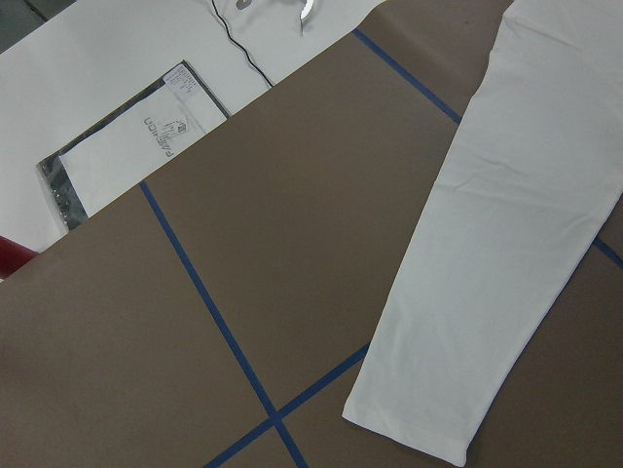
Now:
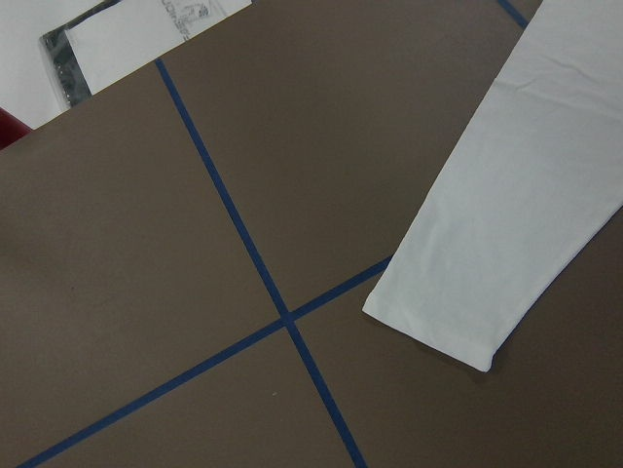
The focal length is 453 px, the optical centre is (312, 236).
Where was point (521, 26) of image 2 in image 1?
[456, 123]
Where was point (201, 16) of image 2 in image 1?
[180, 131]
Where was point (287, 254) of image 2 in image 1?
[271, 355]
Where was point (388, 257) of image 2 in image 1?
[363, 349]
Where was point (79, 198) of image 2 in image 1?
[78, 319]
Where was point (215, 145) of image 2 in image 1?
[198, 257]
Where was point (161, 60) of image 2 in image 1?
[145, 183]
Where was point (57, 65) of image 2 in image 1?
[53, 189]
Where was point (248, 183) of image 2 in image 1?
[230, 290]
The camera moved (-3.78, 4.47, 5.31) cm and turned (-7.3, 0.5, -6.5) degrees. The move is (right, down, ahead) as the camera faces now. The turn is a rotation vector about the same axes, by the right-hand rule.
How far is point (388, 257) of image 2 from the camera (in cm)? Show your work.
In image 1: (363, 349)
Lens distortion: small
Corrected for the turn = (363, 349) rotated by (7.3, -0.5, 6.5) degrees = (348, 294)
Parallax in x = 348 - 388 = -40 px
Pixels from centre = 348 - 312 = 36 px
Depth = (focal length * move right - pixels from centre * move ahead) / parallax = (453 * (-3.78) - 36 * 5.31) / (-40) = (-1712.34 - 191.16) / (-40) = -1903.5 / (-40) = 47.6 cm
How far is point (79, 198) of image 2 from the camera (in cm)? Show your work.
In image 1: (78, 319)
Lens distortion: small
Corrected for the turn = (78, 319) rotated by (7.3, -0.5, 6.5) degrees = (71, 234)
Parallax in y = 234 - 198 = 36 px
Pixels from centre = 234 - 236 = -2 px
Depth = (focal length * move down - pixels from centre * move ahead) / parallax = (453 * 4.47 - (-2) * 5.31) / 36 = (2024.91 - (-10.62)) / 36 = 2035.53 / 36 = 56.5 cm
